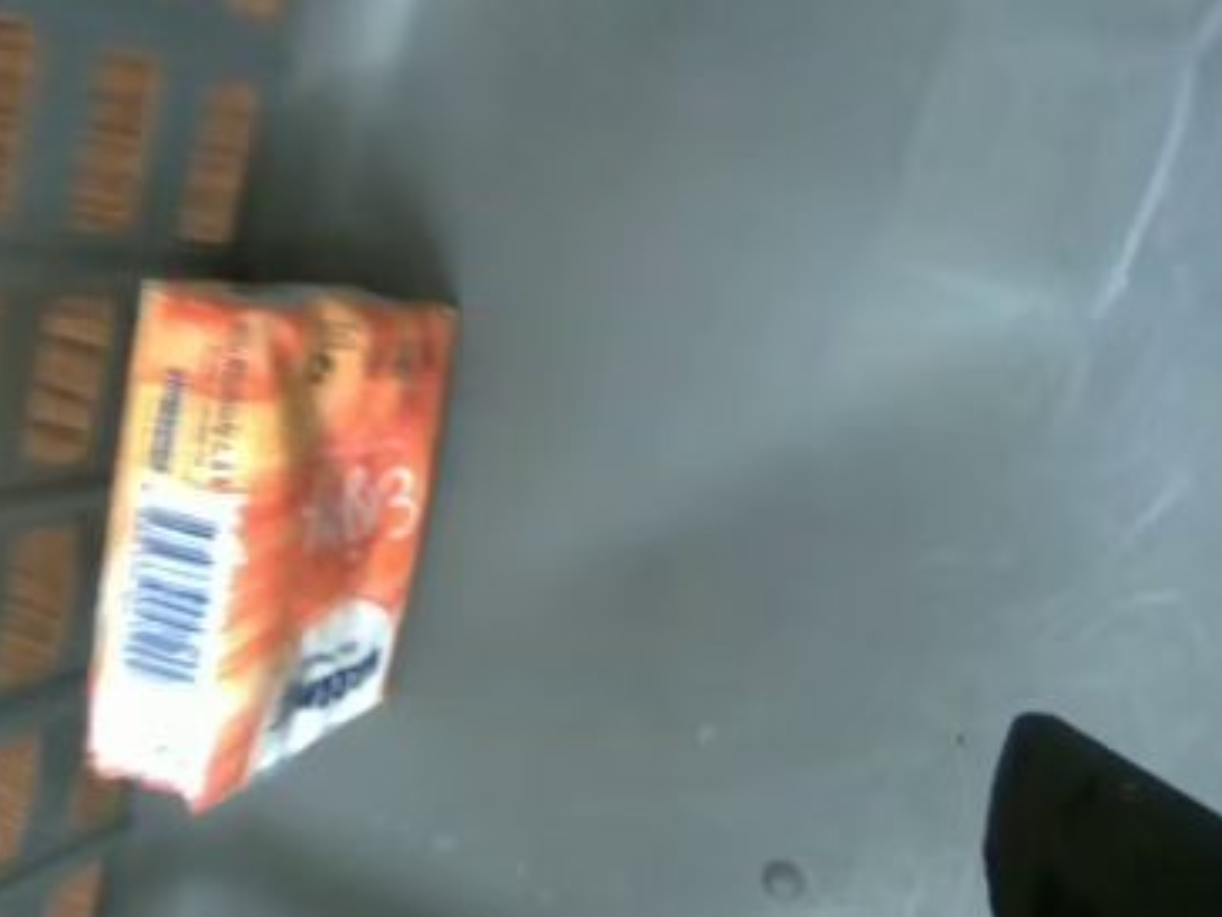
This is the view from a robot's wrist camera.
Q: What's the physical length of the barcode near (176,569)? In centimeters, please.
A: 3 centimetres
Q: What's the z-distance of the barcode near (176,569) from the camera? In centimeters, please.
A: 16 centimetres
